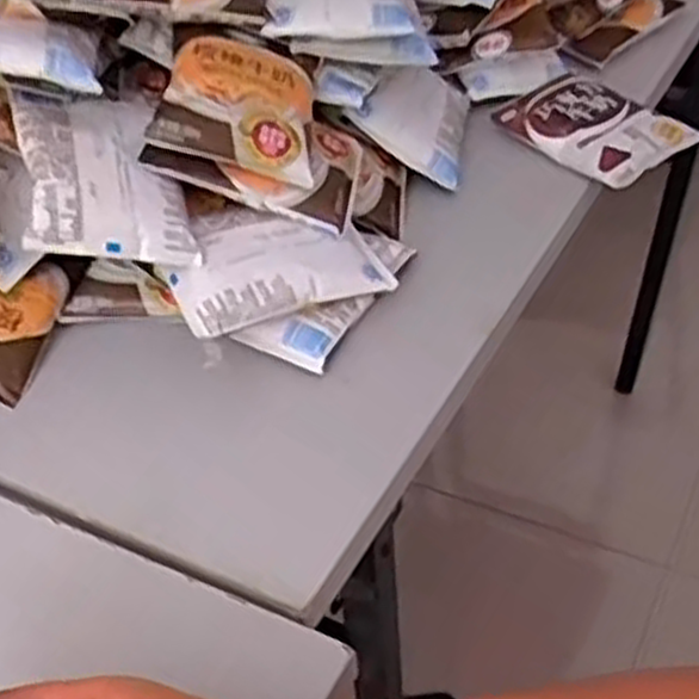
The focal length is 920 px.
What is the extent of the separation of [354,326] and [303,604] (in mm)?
198

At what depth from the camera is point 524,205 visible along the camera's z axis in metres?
0.684

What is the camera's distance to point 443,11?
759 millimetres

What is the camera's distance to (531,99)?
752 millimetres

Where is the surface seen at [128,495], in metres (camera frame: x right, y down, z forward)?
(-0.122, 0.082, 0.508)

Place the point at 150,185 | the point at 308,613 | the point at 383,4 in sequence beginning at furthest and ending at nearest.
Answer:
the point at 383,4, the point at 150,185, the point at 308,613

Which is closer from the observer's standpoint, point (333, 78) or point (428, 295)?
point (428, 295)

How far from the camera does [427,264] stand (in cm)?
63.1

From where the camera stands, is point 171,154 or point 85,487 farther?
point 171,154

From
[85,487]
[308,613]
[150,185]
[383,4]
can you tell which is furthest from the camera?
[383,4]

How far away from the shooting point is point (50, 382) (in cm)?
57.6

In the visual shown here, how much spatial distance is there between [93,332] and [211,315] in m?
0.102

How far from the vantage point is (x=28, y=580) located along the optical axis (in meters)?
0.465

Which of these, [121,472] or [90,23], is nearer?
[121,472]

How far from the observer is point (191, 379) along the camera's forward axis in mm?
576

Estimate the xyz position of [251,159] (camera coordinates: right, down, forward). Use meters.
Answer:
(-0.058, -0.110, 0.583)

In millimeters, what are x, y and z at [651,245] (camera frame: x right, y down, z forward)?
(539, -178, 1686)

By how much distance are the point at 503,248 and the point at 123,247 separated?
252 millimetres

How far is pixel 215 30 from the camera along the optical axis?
2.095 feet

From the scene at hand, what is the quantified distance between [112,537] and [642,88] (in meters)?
0.791

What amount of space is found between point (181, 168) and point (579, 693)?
0.379m

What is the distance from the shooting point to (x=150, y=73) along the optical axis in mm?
665

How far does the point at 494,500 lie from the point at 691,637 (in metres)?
0.469
